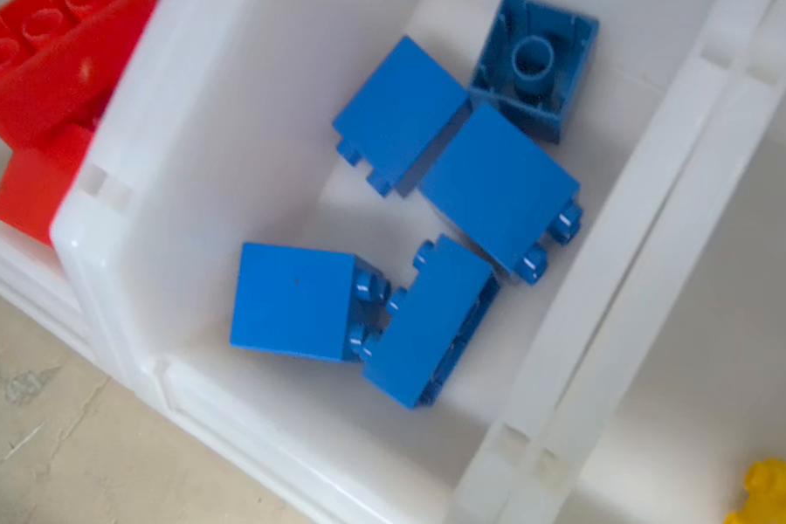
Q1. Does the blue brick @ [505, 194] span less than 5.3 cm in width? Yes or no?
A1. Yes.

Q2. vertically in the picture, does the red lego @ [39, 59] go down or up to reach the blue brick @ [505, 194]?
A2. Down.

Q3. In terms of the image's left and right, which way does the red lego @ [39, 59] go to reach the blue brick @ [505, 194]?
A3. Right.

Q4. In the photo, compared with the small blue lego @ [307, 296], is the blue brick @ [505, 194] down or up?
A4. Up.

